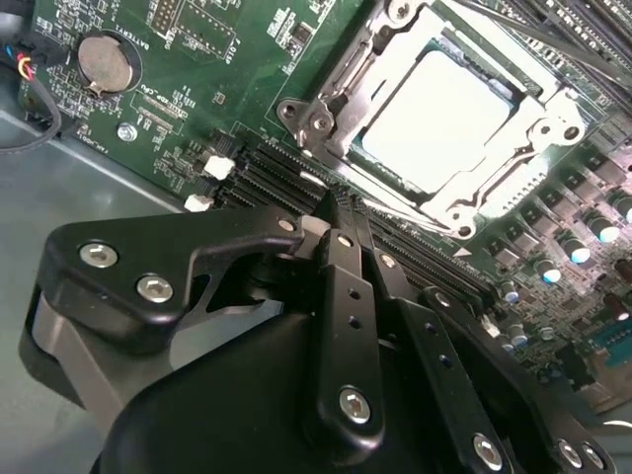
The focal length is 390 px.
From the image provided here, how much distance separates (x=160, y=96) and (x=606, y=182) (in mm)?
180

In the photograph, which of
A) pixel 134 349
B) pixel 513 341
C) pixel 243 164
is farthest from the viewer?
pixel 513 341

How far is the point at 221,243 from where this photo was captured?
0.091 m

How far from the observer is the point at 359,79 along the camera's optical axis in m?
0.139

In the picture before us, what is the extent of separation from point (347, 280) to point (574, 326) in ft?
0.560

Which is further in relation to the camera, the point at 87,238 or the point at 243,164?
the point at 243,164

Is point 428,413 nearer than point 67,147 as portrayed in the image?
Yes

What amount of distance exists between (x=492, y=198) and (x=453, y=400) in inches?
4.53

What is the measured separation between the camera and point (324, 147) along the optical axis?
157 millimetres

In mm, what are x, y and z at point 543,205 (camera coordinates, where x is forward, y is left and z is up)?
(168, -99, 13)

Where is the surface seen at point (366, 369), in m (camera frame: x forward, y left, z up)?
(0.071, -0.010, -0.024)

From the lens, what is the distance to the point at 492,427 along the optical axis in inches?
2.78

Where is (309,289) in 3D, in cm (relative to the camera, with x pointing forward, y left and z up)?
(10.4, 0.1, -1.4)

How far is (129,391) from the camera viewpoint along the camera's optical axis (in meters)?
0.063

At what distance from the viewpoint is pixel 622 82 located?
0.138 metres

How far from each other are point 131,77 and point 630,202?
20.4 centimetres

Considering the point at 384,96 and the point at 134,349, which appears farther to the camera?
the point at 384,96

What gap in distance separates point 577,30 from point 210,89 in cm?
13.0

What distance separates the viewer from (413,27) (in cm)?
12.8

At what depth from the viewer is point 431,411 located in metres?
0.072

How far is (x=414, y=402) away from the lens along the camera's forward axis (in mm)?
77

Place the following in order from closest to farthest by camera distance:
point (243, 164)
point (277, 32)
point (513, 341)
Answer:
1. point (277, 32)
2. point (243, 164)
3. point (513, 341)

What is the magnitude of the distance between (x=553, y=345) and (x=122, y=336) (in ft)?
0.735
